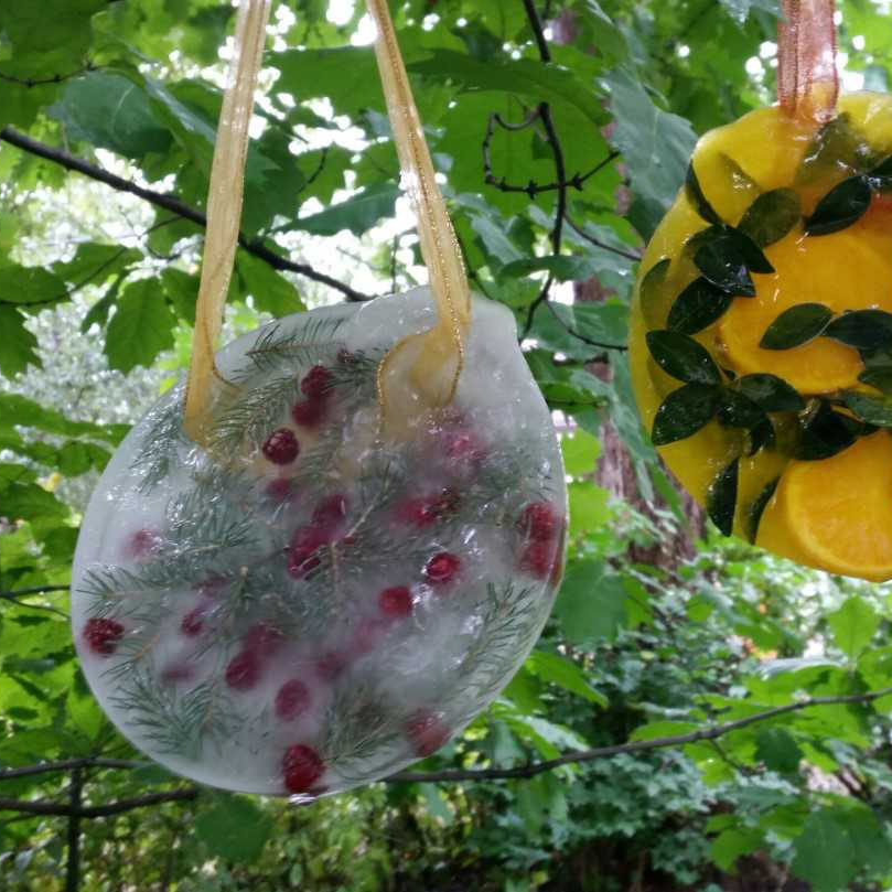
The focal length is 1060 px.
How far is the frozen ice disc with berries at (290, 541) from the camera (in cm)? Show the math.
Endpoints: (319, 307), (319, 795)
True span: about 23.3 cm
Span in pixels = 795 - 307 = 488 px
Depth = focal length * true span / span in pixels = 1060 * 23.3 / 488 = 50.6 cm
